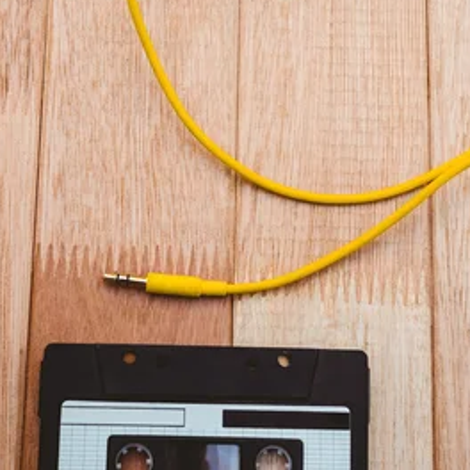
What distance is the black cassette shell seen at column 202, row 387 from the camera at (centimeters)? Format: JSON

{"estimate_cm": 47.5}

